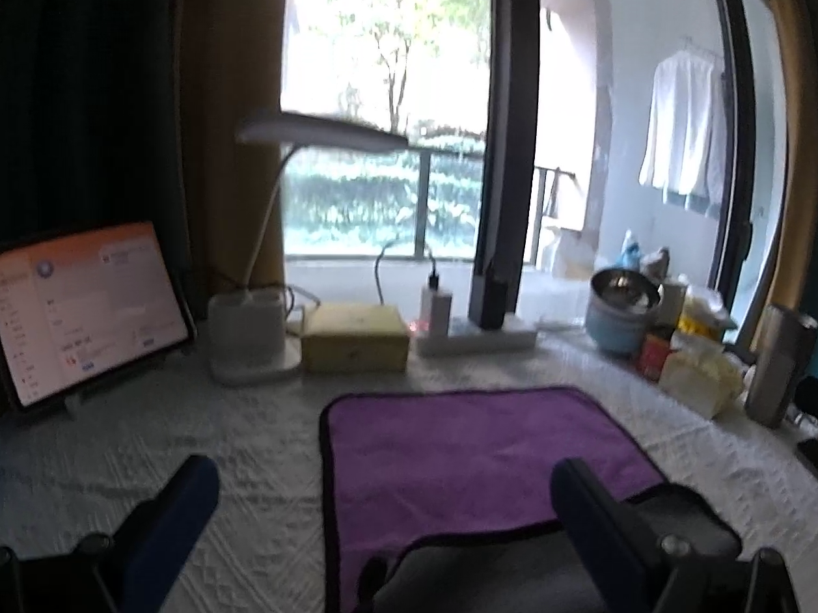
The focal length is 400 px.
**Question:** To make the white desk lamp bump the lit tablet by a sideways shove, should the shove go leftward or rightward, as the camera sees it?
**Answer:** leftward

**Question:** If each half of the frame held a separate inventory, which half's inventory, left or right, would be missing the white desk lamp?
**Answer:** right

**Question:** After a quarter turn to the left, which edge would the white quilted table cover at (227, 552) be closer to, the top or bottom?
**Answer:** bottom

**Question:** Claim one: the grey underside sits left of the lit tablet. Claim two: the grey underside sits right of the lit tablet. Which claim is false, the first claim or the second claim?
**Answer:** the first claim

